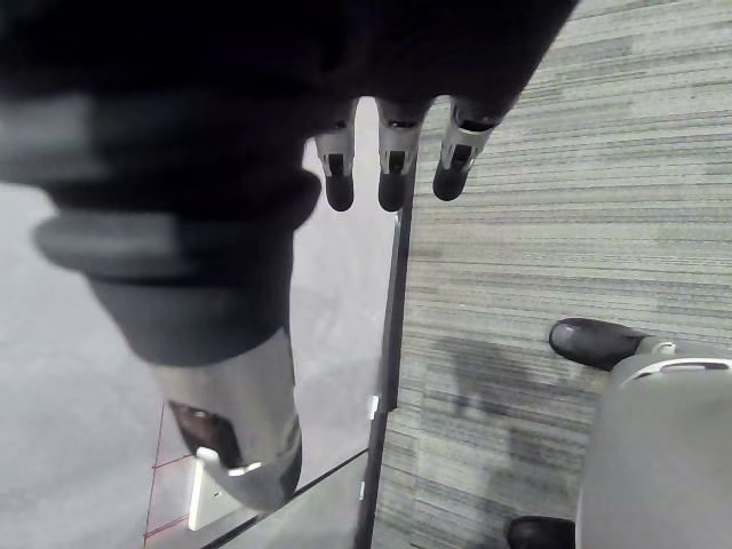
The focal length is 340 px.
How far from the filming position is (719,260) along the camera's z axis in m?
0.49

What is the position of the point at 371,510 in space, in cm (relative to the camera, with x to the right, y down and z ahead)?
(2.6, 38.3, 59.4)

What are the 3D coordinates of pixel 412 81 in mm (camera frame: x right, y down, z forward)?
(10, -37, 62)

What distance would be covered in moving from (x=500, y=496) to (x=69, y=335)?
65.5 centimetres

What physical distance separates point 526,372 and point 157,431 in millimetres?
560

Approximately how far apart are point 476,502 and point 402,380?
24.4cm

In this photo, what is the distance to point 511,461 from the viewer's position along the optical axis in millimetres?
590

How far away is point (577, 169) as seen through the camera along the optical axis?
60.7 cm

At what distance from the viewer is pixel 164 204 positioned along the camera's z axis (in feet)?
0.18

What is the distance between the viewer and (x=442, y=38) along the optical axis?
0.05 metres

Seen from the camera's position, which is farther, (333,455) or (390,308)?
(390,308)

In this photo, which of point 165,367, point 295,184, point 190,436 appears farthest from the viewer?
point 190,436

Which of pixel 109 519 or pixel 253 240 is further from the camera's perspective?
pixel 109 519

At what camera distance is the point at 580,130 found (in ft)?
2.01

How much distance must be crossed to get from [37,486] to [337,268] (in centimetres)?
35.2

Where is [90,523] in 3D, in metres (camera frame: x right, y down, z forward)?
(-0.177, 0.157, 0.228)

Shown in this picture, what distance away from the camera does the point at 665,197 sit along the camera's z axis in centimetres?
53.8

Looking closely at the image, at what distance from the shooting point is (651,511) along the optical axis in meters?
0.17

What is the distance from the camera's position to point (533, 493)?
1.856 ft

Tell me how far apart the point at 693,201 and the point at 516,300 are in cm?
29.1

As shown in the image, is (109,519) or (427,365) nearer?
(109,519)

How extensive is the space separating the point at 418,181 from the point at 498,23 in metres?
0.74

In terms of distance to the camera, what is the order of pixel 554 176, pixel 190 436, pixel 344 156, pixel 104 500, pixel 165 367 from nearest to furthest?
pixel 165 367, pixel 190 436, pixel 344 156, pixel 104 500, pixel 554 176
